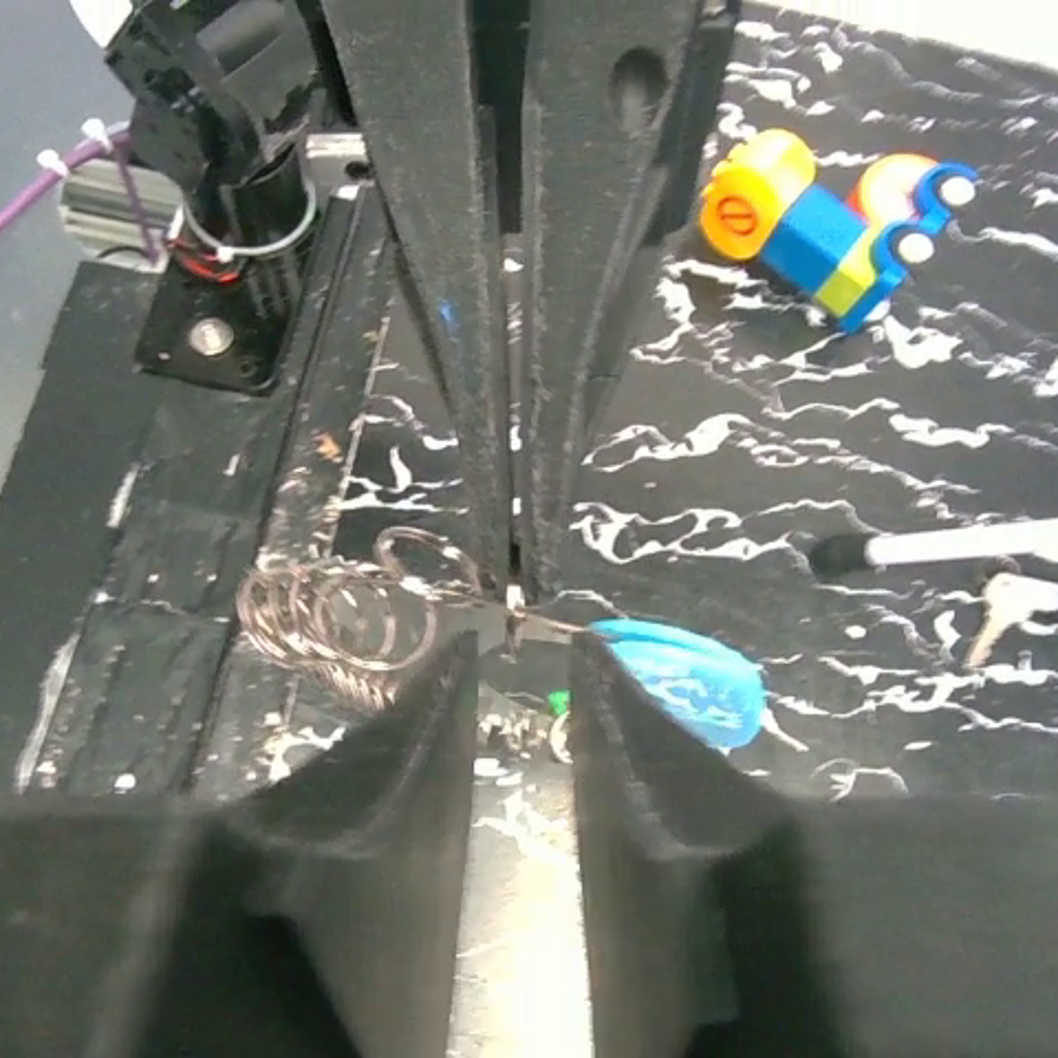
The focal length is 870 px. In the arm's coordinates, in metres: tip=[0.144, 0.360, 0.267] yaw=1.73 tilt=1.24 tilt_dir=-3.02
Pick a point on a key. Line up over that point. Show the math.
Key: at (1012, 596)
Where the gripper would land: (457, 790)
Error right in the picture ≈ 0.275 m
Error up in the picture ≈ 0.098 m
Picture right, in the arm's axes = (cos(yaw), sin(yaw)) = (cos(1.73), sin(1.73)) = (-0.159, 0.987)
Picture up, in the arm's axes = (-sin(yaw), cos(yaw)) = (-0.987, -0.159)
Move = error right * picture right + error up * picture up = 0.275 * (-0.159, 0.987) + 0.098 * (-0.987, -0.159) = (-0.140, 0.256) m
New position = tip + move = (0.144, 0.360) + (-0.140, 0.256) = (0.004, 0.616) m
Distance to move = sqrt((-0.140)^2 + 0.256^2) = 0.292 m
Lined up to begin with (within 0.02 m)? 0.292 >= 0.02, so no
